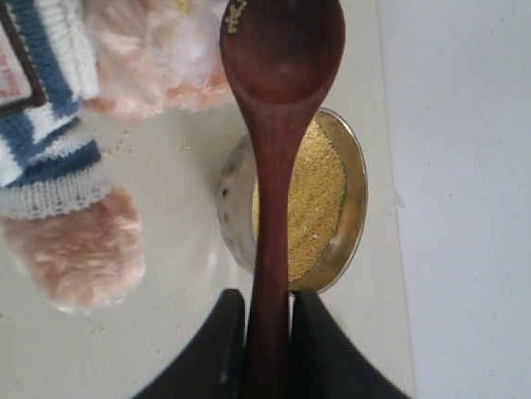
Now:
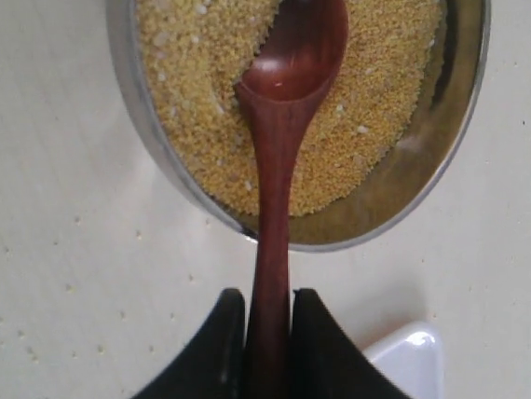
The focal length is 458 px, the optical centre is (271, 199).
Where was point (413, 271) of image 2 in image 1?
[336, 307]
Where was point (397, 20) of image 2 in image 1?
[327, 186]
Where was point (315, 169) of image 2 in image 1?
[295, 257]
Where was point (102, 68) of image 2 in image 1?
[198, 213]
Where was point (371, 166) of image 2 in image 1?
[319, 253]
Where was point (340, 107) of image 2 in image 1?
[305, 227]
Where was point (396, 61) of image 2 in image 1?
[328, 204]
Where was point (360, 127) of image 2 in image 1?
[314, 235]
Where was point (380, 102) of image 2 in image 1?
[322, 222]
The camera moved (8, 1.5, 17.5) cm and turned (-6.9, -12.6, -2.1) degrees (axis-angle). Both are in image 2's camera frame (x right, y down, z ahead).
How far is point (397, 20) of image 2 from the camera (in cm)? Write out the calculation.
Same point in image 1: (327, 186)
Lens distortion: small
With the camera's turn undone = (327, 186) rotated by (6.9, 12.6, 2.1) degrees = (437, 132)
Parallax in y = 132 - 20 = 112 px
Pixels from centre = 132 - 199 = -67 px
Depth = (focal length * move down - pixels from centre * move ahead) / parallax = (458 * 1.5 - (-67) * 17.5) / 112 = (687 - (-1172.5)) / 112 = 1859.5 / 112 = 16.6 cm
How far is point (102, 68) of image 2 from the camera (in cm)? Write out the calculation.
Same point in image 1: (198, 213)
Lens distortion: small
With the camera's turn undone = (198, 213) rotated by (6.9, 12.6, 2.1) degrees = (300, 157)
Parallax in x = 300 - 102 = 198 px
Pixels from centre = 300 - 271 = 29 px
Depth = (focal length * move right - pixels from centre * move ahead) / parallax = (458 * 8 - 29 * 17.5) / 198 = (3664 - 507.5) / 198 = 3156.5 / 198 = 15.9 cm
